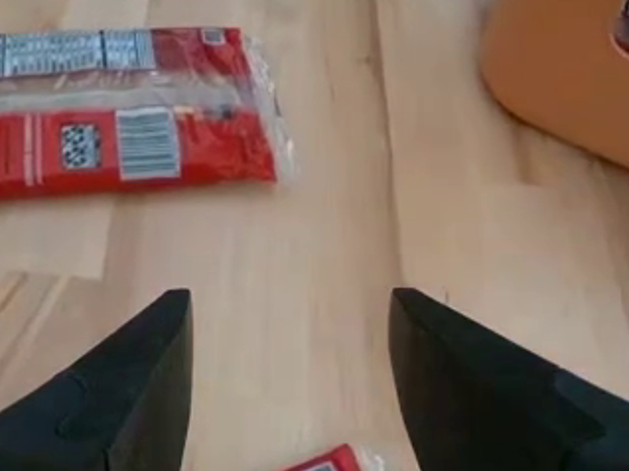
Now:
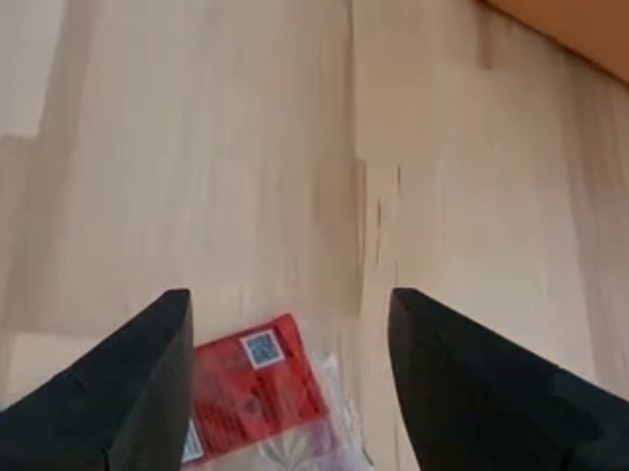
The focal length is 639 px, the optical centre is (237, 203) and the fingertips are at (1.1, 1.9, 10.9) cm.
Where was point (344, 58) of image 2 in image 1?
[385, 181]
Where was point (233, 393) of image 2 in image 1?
out of view
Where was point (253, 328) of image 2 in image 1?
[312, 460]
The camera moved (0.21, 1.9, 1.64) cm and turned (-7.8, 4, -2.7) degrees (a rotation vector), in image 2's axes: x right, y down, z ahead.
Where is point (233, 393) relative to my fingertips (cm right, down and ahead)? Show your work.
In image 1: out of view, so can't triangulate
Depth by eye ≈ 23.4 cm
Right of the camera = (x - centre x) * depth / focal length = (233 - 237) * 23.4 / 639 = -0.1 cm
Down from the camera = (y - centre y) * depth / focal length = (393 - 203) * 23.4 / 639 = 7.0 cm
From the fingertips = (right, down, depth) - fingertips = (-0.1, 7.0, 23.4) - (1.1, 1.9, 10.9) = (-1.2, 5.1, 12.5) cm
Between the fingers? no
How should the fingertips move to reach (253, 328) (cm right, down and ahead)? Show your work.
In image 1: (312, 460)
Lens distortion: small
Without the rotation = (312, 460) rotated by (7.8, -4, 2.7) degrees = (255, 365)
Disparity in y = 365 - 328 = 37 px
Pixels from centre = 365 - 203 = 162 px
Depth = (focal length * move down - pixels from centre * move ahead) / disparity = (639 * 1.9 - 162 * 1.64) / 37 = (1214.1 - 265.68) / 37 = 948.42 / 37 = 25.6 cm
Right of the camera = (x - centre x) * depth / focal length = (253 - 237) * 25.6 / 639 = 0.6 cm
Down from the camera = (y - centre y) * depth / focal length = (328 - 203) * 25.6 / 639 = 5.0 cm
From the fingertips = (right, down, depth) - fingertips = (0.6, 5.0, 25.6) - (1.1, 1.9, 10.9) = (-0.5, 3.1, 14.7) cm
Between the fingers? no
